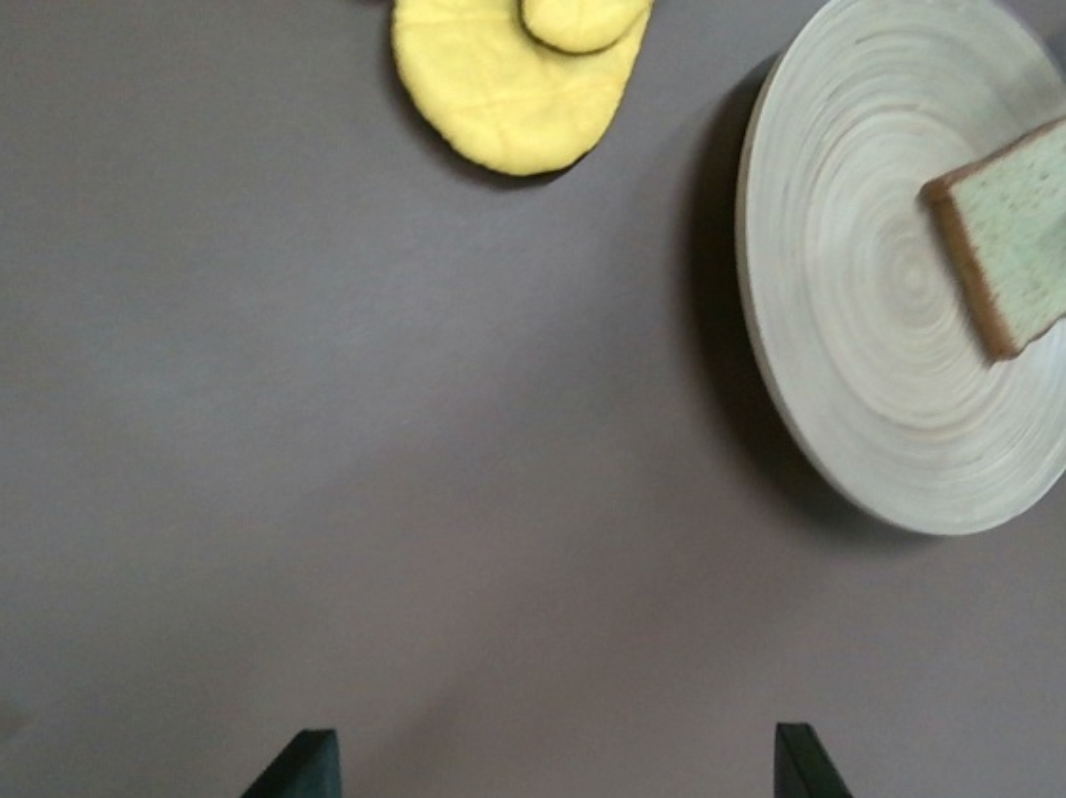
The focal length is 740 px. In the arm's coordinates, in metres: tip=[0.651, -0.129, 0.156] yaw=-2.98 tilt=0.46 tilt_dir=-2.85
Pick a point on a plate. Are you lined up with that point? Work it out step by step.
Plate: pixel (890, 93)
Where the gripper would land: (416, 605)
Error right in the picture ≈ 0.256 m
Error up in the picture ≈ 0.253 m
Picture right, in the arm's axes = (cos(yaw), sin(yaw)) = (cos(-2.98), sin(-2.98)) = (-0.987, -0.161)
Picture up, in the arm's axes = (-sin(yaw), cos(yaw)) = (0.161, -0.987)
Move = error right · picture right + error up · picture up = 0.256 · (-0.987, -0.161) + 0.253 · (0.161, -0.987) = (-0.212, -0.291) m
Goal = tip + move = (0.651, -0.129) + (-0.212, -0.291) = (0.439, -0.420) m
Length of the move = √((-0.212)² + (-0.291)²) = 0.360 m
Lined up (within 0.02 m)? 0.360 ≥ 0.02, so no
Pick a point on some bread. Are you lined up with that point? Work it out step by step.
Bread: pixel (1049, 222)
Where the gripper would land: (416, 605)
Error right in the picture ≈ 0.368 m
Error up in the picture ≈ 0.192 m
Picture right, in the arm's axes = (cos(yaw), sin(yaw)) = (cos(-2.98), sin(-2.98)) = (-0.987, -0.161)
Picture up, in the arm's axes = (-sin(yaw), cos(yaw)) = (0.161, -0.987)
Move = error right · picture right + error up · picture up = 0.368 · (-0.987, -0.161) + 0.192 · (0.161, -0.987) = (-0.332, -0.249) m
Goal = tip + move = (0.651, -0.129) + (-0.332, -0.249) = (0.319, -0.378) m
Length of the move = √((-0.332)² + (-0.249)²) = 0.415 m
Lined up (within 0.02 m)? 0.415 ≥ 0.02, so no
